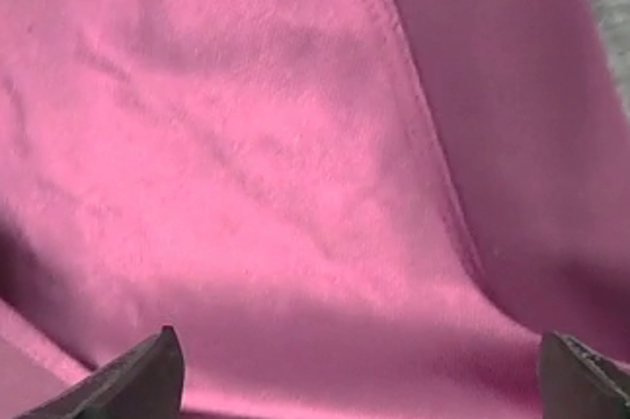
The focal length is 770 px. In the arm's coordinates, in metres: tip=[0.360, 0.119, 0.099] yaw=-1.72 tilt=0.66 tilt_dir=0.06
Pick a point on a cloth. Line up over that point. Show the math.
Cloth: at (279, 106)
Spot straight below the gripper: (405, 252)
Offset right in the image ≈ -0.038 m
Offset up in the image ≈ 0.044 m
Image right, in the arm's axes = (cos(yaw), sin(yaw)) = (cos(-1.72), sin(-1.72)) = (-0.149, -0.989)
Image up, in the arm's axes = (-sin(yaw), cos(yaw)) = (0.989, -0.149)
Move = offset right × image right + offset up × image up = -0.038 × (-0.149, -0.989) + 0.044 × (0.989, -0.149) = (0.049, 0.031) m
Target = tip + move = (0.360, 0.119) + (0.049, 0.031) = (0.409, 0.150) m
Distance to move = √(0.049² + 0.031²) = 0.058 m
Lined up already (within 0.02 m)? 0.058 ≥ 0.02, so no
